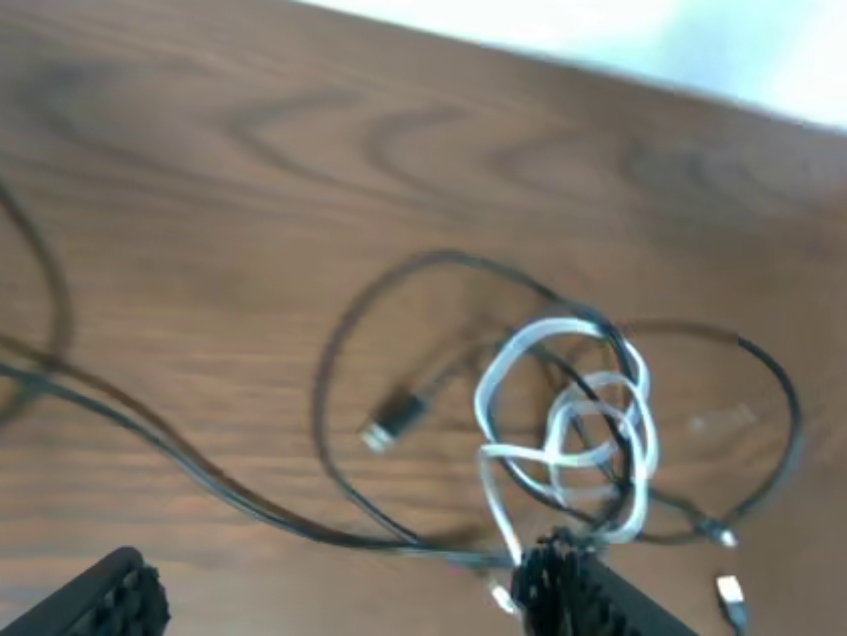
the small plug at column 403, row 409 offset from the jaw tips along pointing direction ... 269 mm.
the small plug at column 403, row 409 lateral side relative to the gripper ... Right.
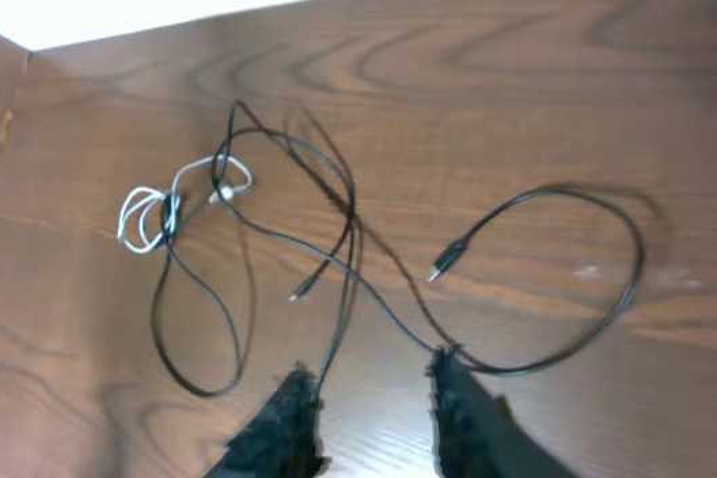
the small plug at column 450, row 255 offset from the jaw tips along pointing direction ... 301 mm.
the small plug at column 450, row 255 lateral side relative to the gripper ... Right.
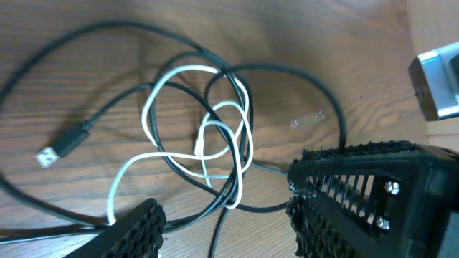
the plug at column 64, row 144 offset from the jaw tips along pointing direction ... 89 mm.
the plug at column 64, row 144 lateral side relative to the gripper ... Left.
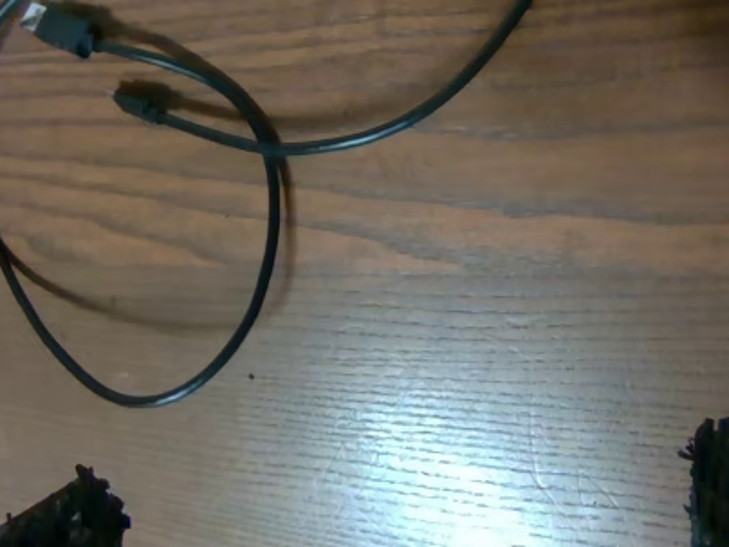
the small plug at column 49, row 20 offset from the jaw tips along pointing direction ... 189 mm.
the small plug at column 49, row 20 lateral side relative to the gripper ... Left.
